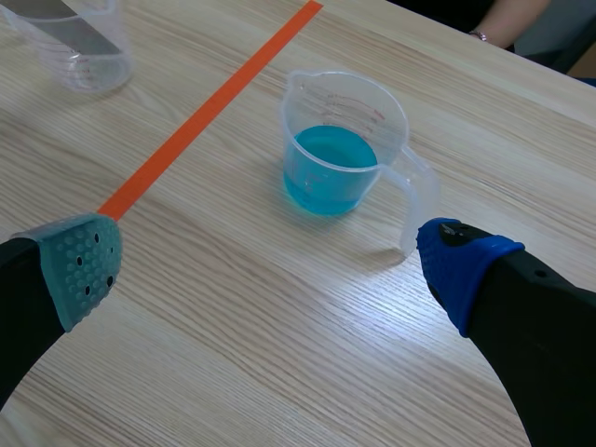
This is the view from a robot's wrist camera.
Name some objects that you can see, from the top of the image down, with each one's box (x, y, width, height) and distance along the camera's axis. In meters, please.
- clear plastic measuring cup: [4, 0, 128, 92]; 0.307 m
- orange tape strip: [98, 1, 224, 220]; 0.313 m
- clear plastic measuring cup: [280, 72, 160, 184]; 0.323 m

